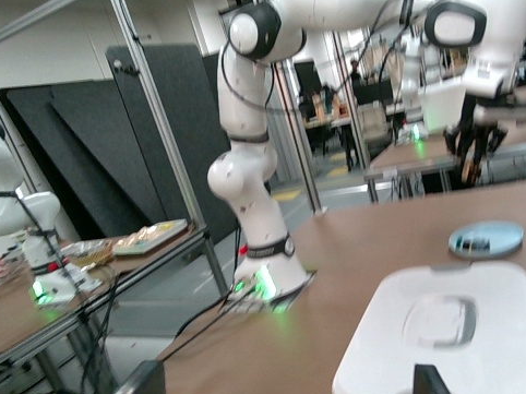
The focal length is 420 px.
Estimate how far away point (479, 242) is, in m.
1.080
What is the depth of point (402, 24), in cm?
84.7
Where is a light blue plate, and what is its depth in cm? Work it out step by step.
Position in the image: (487, 239)
Endpoints: (449, 240), (522, 240)
Apparent size = 522 - 449 = 73 px
Real size ~ 17.9 cm
Distance = focal length * real size / apparent size = 420 * 17.9 / 73 = 103.0 cm
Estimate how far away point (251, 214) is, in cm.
103.9
